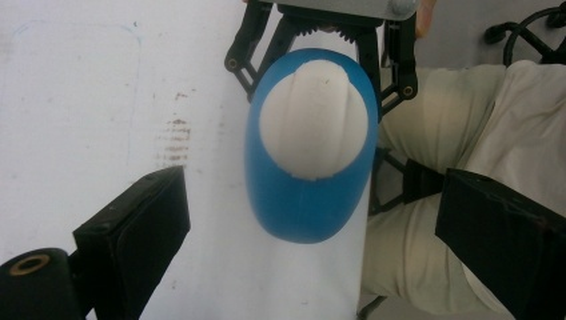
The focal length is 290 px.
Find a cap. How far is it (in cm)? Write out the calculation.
Location: (314, 120)
Edges: (284, 79), (344, 169)
Size in the image = √((344 − 284)² + (169 − 79)²) = 108 px
Actual size ≈ 3.7 cm
Depth = focal length × actual size / size in the image = 290 × 3.7 / 108 = 9.9 cm
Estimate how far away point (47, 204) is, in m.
0.367
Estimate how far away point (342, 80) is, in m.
0.089
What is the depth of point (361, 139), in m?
0.100
